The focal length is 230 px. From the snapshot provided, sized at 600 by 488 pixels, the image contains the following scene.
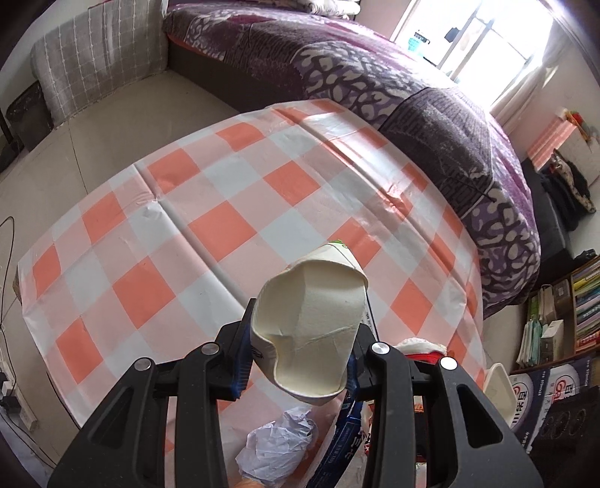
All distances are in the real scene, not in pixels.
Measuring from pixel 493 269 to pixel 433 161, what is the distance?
0.285 metres

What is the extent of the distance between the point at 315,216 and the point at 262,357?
0.219 meters

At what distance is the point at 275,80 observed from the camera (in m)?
0.501

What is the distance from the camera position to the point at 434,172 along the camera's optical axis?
40.2 cm

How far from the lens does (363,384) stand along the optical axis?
0.215 feet

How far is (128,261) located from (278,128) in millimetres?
284

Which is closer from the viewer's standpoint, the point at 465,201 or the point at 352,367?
the point at 352,367

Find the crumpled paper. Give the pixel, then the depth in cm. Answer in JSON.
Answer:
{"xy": [279, 447], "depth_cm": 13.2}

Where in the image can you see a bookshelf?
(585, 297)

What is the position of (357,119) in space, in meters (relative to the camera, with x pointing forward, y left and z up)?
(0.418, -0.130, 0.271)

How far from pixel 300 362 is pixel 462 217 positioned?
19.60 inches

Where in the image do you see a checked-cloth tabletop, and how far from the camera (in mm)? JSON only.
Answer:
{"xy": [225, 210], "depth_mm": 253}

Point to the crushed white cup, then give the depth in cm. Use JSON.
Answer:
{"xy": [313, 330], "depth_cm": 7.7}

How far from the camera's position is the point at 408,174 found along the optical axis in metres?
0.375

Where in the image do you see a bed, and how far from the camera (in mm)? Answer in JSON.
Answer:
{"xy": [375, 86], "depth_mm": 391}

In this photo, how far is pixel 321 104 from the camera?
16.22 inches

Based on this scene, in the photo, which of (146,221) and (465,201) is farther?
(465,201)

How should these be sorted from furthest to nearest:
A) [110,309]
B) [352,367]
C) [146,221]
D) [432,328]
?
[432,328] > [146,221] > [110,309] > [352,367]

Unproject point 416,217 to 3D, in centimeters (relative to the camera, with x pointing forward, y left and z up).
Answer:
(32.2, -18.8, 4.9)

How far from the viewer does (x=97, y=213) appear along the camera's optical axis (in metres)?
0.205

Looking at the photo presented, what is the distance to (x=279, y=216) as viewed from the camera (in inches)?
10.60

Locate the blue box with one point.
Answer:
(369, 319)

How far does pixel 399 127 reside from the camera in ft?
1.317
